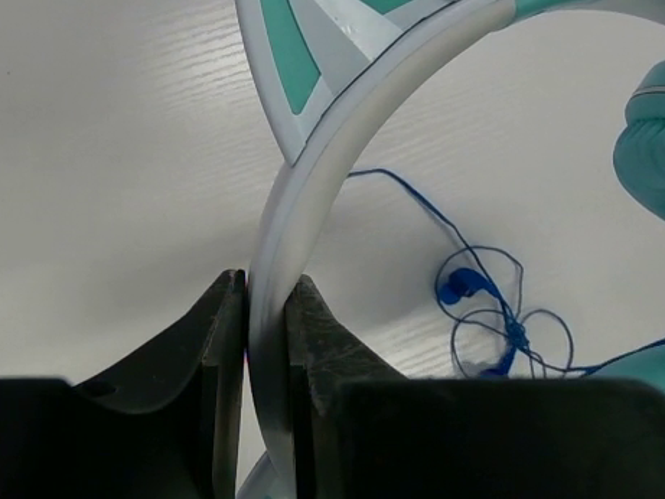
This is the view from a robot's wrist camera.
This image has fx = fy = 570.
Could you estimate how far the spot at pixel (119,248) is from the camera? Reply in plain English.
Depth: 27.1 cm.
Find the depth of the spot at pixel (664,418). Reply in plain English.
Roughly 3.5 cm.
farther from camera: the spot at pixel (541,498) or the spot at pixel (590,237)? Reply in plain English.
The farther one is the spot at pixel (590,237).
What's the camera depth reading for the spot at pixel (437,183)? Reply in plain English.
30.8 cm from the camera.
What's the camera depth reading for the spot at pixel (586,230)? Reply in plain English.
Depth: 33.2 cm.
